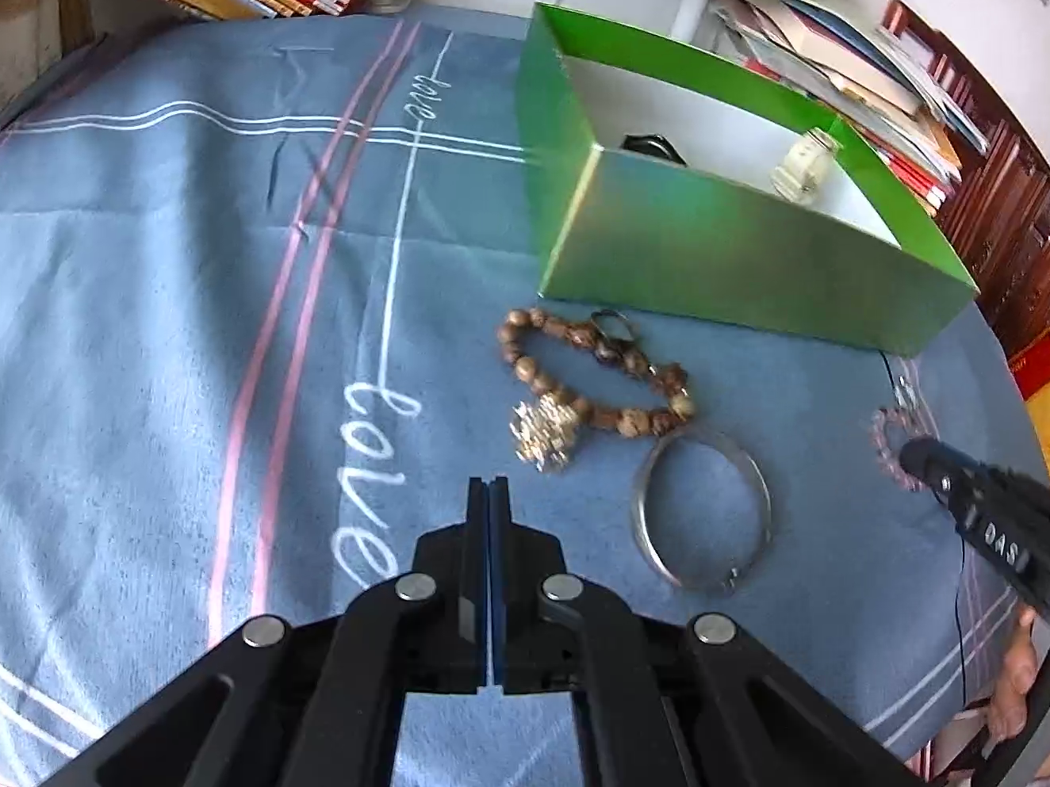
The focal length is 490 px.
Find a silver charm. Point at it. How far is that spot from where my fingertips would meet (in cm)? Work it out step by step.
Where the fingertips would meet: at (481, 494), depth ≈ 13.1 cm
Silver charm: at (542, 426), depth ≈ 15.8 cm
Forward = object depth − fingertip depth = 15.8 − 13.1 = 2.7 cm
Right of the fingertips ≈ 2.0 cm
Down from the fingertips ≈ -1.5 cm
Distance = √(forward² + right² + down²) = √(2.7² + 2.0² + (-1.5)²) = 3.7 cm
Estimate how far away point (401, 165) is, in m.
0.237
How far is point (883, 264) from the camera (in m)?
0.166
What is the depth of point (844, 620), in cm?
13.5
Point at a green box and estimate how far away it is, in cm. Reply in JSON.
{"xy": [630, 230], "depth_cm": 16.4}
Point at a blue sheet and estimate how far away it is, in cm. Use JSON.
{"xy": [176, 373], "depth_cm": 14.9}
